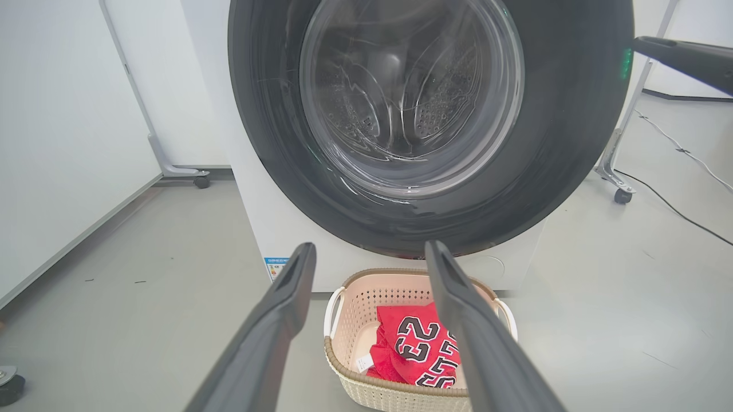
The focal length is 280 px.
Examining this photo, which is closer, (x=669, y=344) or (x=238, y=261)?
(x=669, y=344)

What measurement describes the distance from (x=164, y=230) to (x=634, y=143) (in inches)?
88.93

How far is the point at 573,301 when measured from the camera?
0.656 metres

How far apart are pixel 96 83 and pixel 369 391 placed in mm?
1125

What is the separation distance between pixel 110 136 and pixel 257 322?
46.40 inches

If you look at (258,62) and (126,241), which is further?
(126,241)

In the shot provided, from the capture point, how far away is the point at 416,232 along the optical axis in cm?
47.1

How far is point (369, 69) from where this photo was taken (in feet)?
1.439

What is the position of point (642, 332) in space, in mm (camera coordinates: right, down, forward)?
(584, 232, 580)

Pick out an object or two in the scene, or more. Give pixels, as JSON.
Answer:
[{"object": "cable", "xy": [676, 211]}, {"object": "washing machine door", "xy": [572, 142]}]

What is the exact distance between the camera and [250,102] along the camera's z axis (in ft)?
1.327

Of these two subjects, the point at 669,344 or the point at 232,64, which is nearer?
the point at 232,64

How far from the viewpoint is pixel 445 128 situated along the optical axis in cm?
47.3

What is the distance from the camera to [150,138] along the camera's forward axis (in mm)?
1050

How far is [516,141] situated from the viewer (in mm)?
404

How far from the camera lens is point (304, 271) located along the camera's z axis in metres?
0.089

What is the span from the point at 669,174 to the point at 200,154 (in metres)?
1.991

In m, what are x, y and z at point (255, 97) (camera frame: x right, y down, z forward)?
(-0.163, -0.181, 0.400)
